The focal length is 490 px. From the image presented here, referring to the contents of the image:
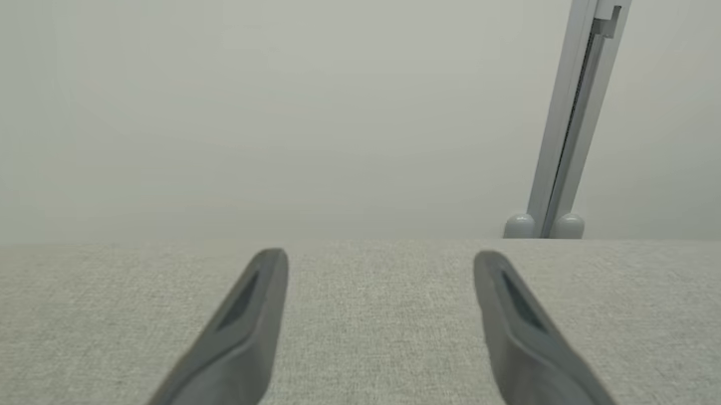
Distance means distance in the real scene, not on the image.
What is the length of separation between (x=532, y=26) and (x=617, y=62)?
11.7cm

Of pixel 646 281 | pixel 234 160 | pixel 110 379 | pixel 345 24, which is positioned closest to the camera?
pixel 110 379

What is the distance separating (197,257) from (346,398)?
0.159 m

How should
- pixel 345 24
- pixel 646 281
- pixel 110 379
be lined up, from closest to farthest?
pixel 110 379, pixel 646 281, pixel 345 24

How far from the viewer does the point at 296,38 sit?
0.541 m

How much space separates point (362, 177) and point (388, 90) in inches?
4.41

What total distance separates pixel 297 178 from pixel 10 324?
38.2cm

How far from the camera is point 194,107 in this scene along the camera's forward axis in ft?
1.881

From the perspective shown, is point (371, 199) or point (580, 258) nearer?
point (580, 258)

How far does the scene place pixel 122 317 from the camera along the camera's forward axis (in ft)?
0.851

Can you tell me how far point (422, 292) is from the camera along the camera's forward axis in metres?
0.279

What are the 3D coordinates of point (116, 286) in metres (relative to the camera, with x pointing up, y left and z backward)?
(-0.049, 0.142, -0.288)

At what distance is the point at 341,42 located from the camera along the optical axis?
1.780ft

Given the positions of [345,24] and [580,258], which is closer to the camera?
[580,258]

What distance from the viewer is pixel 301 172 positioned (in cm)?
60.9

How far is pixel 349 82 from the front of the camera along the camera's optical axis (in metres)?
0.561

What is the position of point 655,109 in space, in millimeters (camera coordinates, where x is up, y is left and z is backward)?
(114, -362, -581)

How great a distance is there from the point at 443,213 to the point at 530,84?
7.48 inches

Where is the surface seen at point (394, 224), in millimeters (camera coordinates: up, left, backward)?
(-30, -45, -640)

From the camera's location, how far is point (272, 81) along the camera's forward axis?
0.560m

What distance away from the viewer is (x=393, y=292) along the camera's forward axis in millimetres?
279

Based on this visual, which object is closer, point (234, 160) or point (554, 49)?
point (554, 49)

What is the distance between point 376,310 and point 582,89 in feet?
1.497
